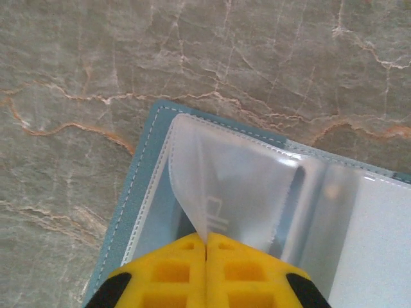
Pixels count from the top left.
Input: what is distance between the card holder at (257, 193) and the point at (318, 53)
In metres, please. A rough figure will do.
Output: My estimate is 0.07 m.
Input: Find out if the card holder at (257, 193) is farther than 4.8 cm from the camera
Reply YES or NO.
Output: YES
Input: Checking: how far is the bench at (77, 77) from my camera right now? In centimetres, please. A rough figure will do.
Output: Approximately 12 cm.
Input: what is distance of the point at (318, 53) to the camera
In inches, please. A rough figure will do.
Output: 4 in from the camera.
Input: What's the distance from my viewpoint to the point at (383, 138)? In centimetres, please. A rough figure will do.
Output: Looks like 10 cm.
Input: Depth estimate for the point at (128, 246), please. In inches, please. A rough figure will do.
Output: 4 in, roughly.
